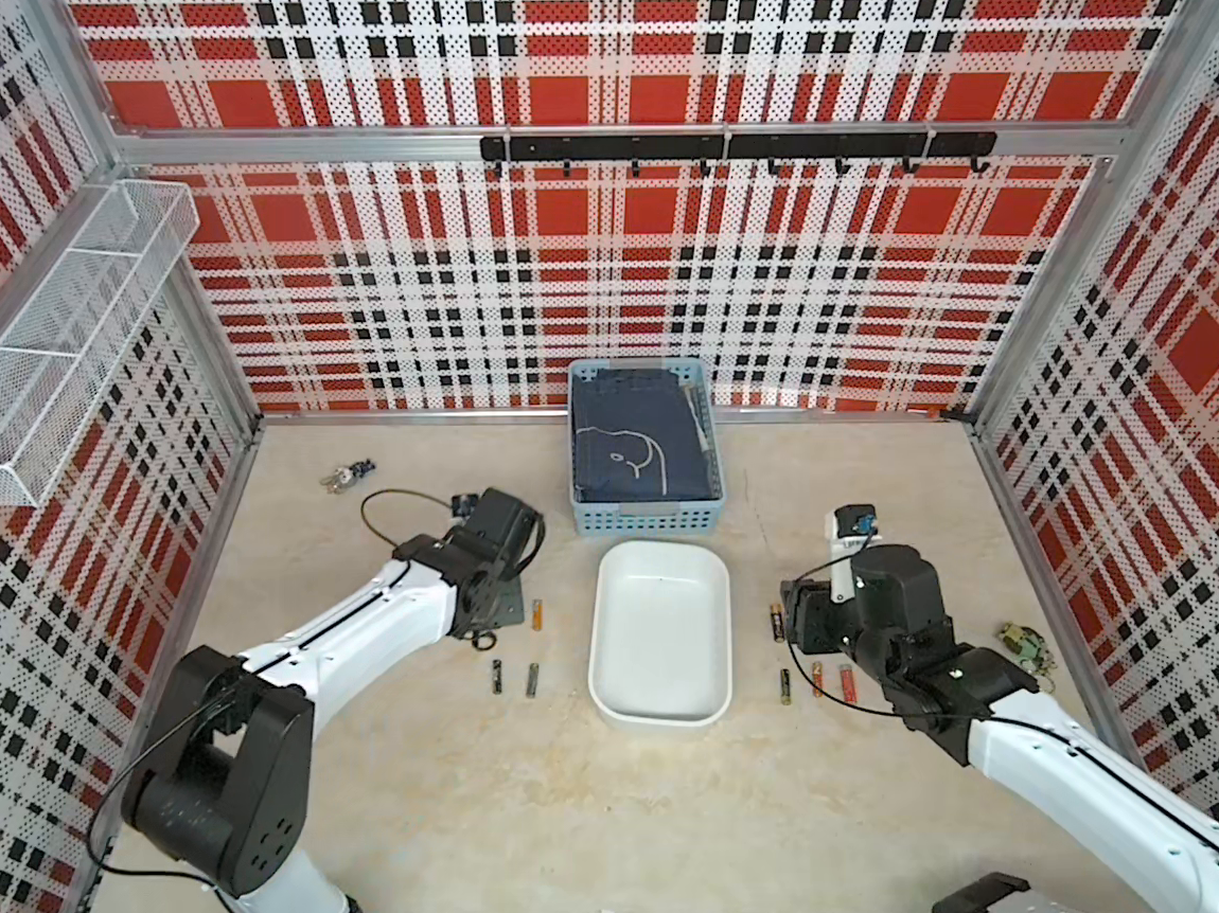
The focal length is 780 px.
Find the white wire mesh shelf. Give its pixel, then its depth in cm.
(15, 426), 70.7 cm
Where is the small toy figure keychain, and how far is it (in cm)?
(335, 481), 113.0 cm
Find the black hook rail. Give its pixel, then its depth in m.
(914, 143), 0.901 m
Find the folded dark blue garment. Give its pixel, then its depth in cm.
(639, 433), 109.7 cm
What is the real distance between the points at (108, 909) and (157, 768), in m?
0.48
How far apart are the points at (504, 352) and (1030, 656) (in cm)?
83.4
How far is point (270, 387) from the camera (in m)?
1.25
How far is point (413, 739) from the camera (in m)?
0.91
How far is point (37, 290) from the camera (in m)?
0.76
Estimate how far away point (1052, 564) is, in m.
1.11
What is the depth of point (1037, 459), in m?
1.15
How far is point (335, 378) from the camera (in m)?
1.25
